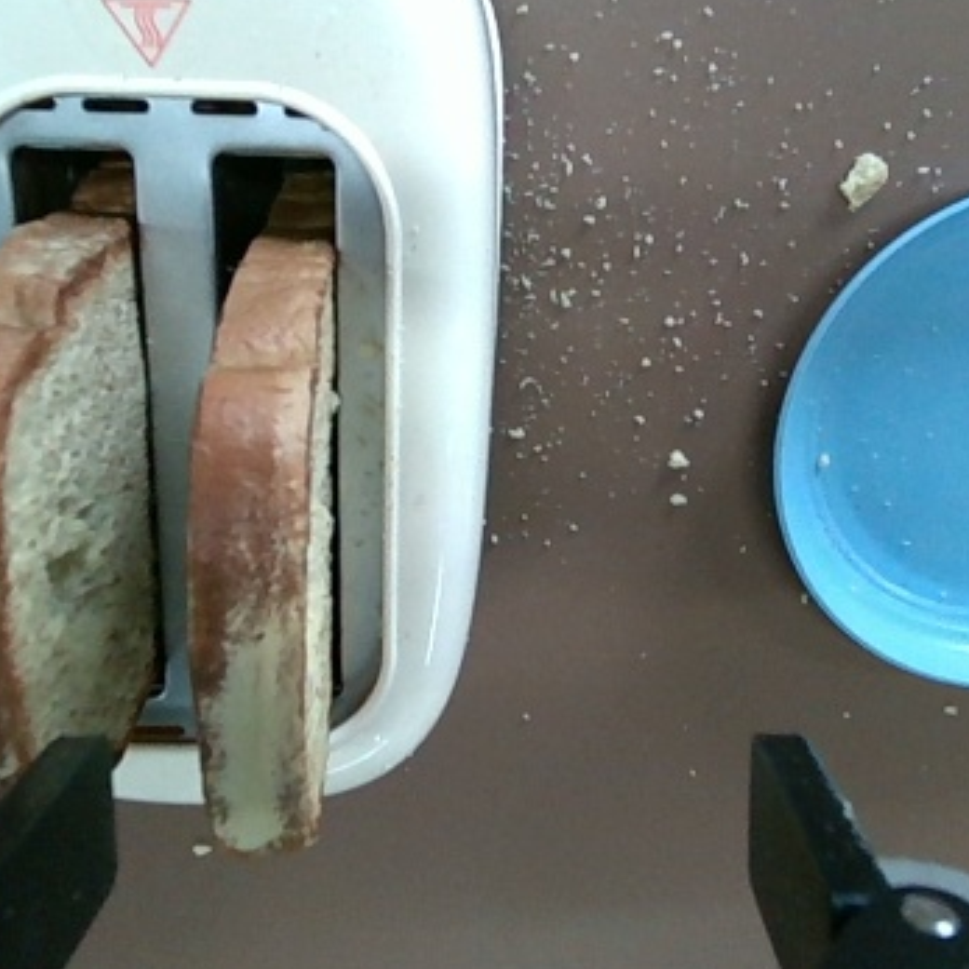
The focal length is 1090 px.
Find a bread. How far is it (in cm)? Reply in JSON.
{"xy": [261, 442], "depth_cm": 16.8}
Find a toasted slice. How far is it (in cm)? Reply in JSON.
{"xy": [20, 582], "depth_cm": 17.6}
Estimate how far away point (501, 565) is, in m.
0.421
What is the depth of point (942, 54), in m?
0.370
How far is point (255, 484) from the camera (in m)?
0.165
